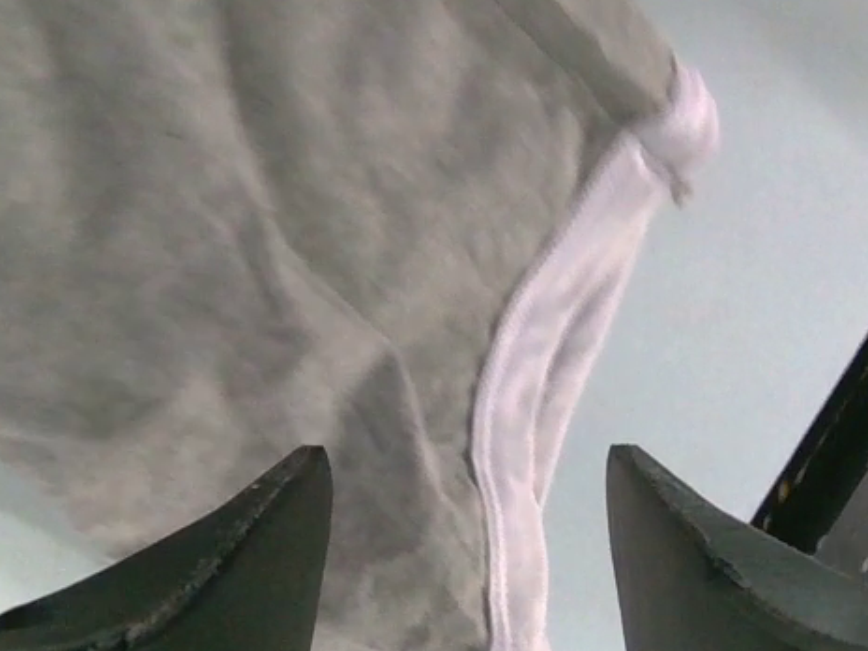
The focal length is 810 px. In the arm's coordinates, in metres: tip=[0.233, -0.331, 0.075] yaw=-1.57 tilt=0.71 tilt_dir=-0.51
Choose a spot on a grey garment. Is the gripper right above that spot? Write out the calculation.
Grey garment: at (141, 165)
Where the gripper would land: (402, 404)
Offset right in the picture: about -0.050 m
Offset up in the picture: about 0.053 m
Picture right, in the arm's axes = (cos(yaw), sin(yaw)) = (cos(-1.57), sin(-1.57)) = (0.001, -1.000)
Picture up, in the arm's axes = (-sin(yaw), cos(yaw)) = (1.000, 0.001)
Move = offset right * picture right + offset up * picture up = -0.050 * (0.001, -1.000) + 0.053 * (1.000, 0.001) = (0.053, 0.050) m
Target = tip + move = (0.233, -0.331) + (0.053, 0.050) = (0.286, -0.281) m
Length of the move = sqrt(0.053^2 + 0.050^2) = 0.073 m
Lined up (within 0.02 m)? 0.073 >= 0.02, so no
